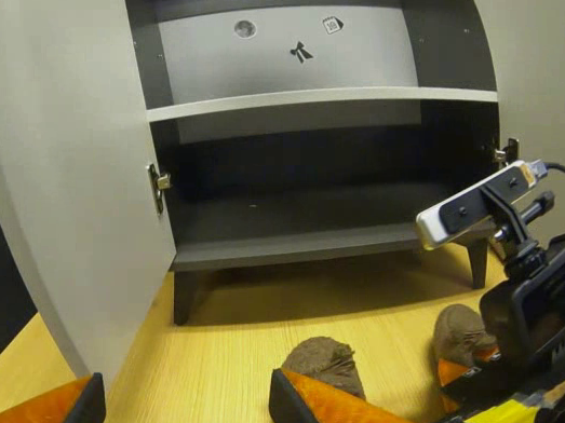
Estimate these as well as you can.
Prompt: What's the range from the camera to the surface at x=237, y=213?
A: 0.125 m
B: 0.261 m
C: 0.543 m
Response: C

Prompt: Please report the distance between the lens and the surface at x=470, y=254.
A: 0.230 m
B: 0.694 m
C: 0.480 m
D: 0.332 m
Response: C

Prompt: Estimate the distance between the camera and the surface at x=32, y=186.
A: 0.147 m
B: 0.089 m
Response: A

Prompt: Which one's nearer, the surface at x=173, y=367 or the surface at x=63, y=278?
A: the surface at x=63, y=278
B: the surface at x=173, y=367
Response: A

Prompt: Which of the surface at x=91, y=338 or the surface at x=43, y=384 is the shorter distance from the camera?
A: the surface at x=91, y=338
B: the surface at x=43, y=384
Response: A

